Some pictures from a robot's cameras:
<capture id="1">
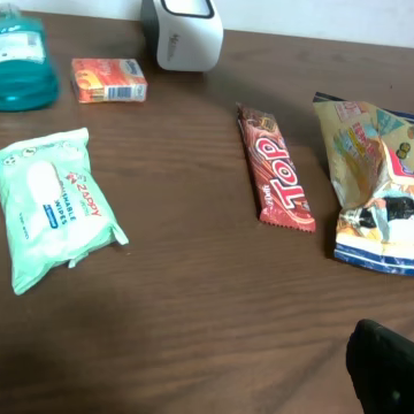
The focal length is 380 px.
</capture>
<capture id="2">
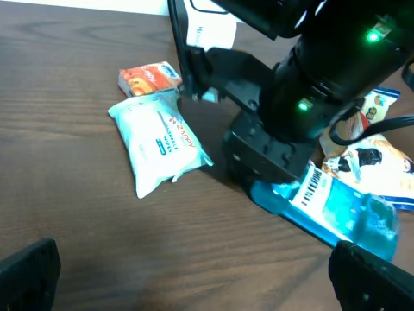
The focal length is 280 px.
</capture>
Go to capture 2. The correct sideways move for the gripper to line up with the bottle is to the right.
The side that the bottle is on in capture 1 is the left.
